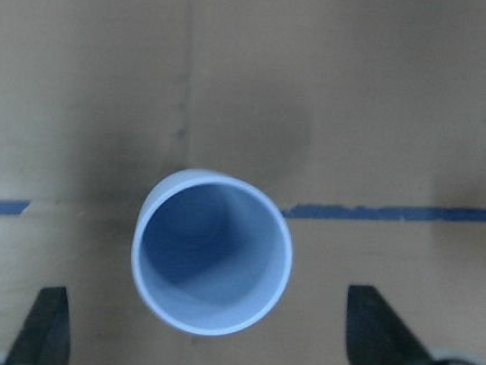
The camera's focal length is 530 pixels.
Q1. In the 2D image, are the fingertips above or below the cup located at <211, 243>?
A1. In the 2D image, the fingertips are below the cup located at <211, 243>.

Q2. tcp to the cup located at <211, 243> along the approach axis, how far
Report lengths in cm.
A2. The cup located at <211, 243> is 19.7 cm ahead.

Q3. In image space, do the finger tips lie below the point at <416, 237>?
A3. Yes.

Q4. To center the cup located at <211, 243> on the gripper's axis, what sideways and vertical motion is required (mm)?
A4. Move 16 mm to the right and 56 mm down.

